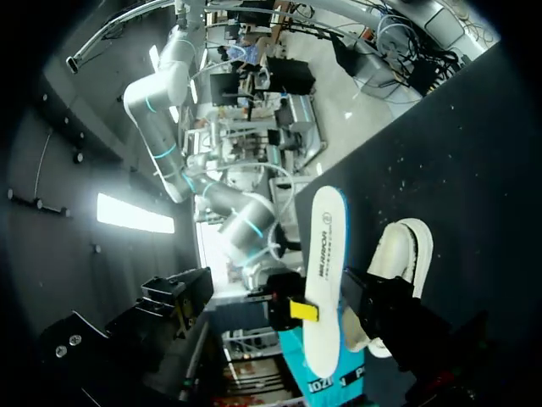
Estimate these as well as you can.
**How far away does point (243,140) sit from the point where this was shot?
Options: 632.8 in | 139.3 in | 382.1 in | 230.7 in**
139.3 in

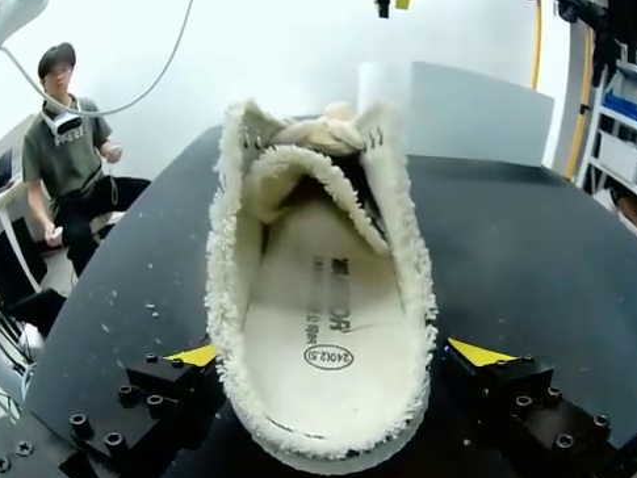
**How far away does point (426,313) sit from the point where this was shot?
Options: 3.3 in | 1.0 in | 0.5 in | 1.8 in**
3.3 in

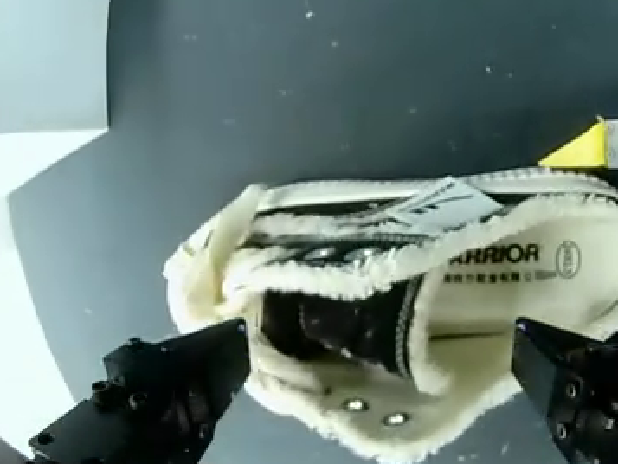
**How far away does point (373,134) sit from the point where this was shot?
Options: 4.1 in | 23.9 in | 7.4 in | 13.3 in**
7.4 in

